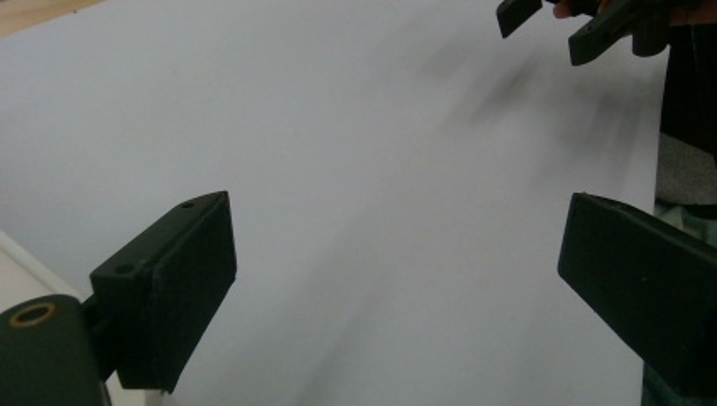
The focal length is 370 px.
closest to cam between pixel (x=381, y=224) and pixel (x=202, y=273)?
[A] pixel (x=381, y=224) [B] pixel (x=202, y=273)
B
Tell me the distance from the camera to pixel (x=479, y=261).
[A] 5 centimeters [B] 11 centimeters [C] 22 centimeters
C
Can you tell how much farther the camera is from pixel (x=555, y=261) than from pixel (x=310, y=288)?
[A] 3 centimeters [B] 5 centimeters [C] 8 centimeters [D] 12 centimeters
A
i need the depth for pixel (x=251, y=26)
[A] 35 centimeters [B] 63 centimeters [C] 20 centimeters
A
Please determine how far apart pixel (x=555, y=261) and pixel (x=251, y=26) are.
[A] 64 centimeters [B] 33 centimeters [C] 122 centimeters
B
I'd like to know the distance between pixel (x=381, y=224) and pixel (x=673, y=362).
[A] 24 centimeters [B] 17 centimeters
B
distance camera pixel (x=673, y=362)
[A] 46 centimeters [B] 7 centimeters [C] 13 centimeters [D] 25 centimeters
B
